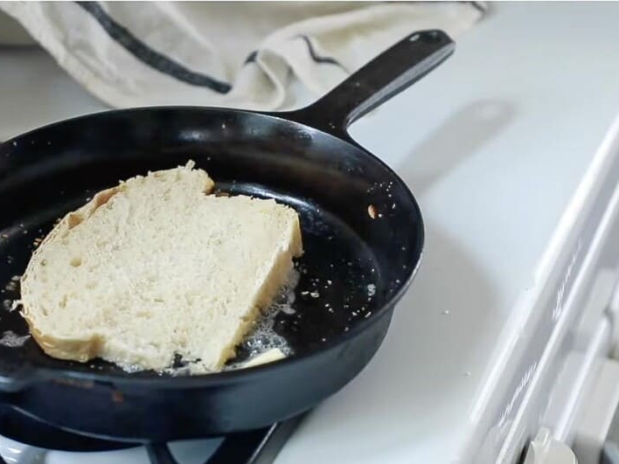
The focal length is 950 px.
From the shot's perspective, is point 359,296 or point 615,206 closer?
point 359,296

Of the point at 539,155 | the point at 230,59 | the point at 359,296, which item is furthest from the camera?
the point at 230,59

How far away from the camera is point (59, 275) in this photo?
0.46m

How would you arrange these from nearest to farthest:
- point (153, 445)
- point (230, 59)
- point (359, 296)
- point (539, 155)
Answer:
point (153, 445) < point (359, 296) < point (539, 155) < point (230, 59)

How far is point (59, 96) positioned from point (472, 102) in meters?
0.29

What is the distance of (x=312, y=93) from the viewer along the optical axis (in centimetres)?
66

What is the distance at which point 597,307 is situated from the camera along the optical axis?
0.66 meters

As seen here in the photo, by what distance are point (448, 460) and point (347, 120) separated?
8.6 inches

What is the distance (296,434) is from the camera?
0.41m

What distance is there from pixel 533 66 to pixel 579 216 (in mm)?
190

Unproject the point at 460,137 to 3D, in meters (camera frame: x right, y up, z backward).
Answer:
(0.10, 0.06, -0.61)

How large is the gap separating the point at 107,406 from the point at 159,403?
0.02m

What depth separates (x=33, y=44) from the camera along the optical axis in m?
0.71

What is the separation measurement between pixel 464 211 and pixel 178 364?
206mm

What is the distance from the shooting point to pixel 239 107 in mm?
640

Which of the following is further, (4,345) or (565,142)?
(565,142)

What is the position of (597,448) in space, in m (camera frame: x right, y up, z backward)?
(0.19, -0.14, -0.63)

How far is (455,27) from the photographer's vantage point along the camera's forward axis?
2.40 ft

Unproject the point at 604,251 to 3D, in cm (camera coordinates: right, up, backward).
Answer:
(20, -1, -65)

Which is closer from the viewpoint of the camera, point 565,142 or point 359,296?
point 359,296

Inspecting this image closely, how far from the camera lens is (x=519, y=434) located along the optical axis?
48 centimetres

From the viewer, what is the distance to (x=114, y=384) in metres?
0.35

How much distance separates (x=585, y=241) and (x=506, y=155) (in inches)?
2.8
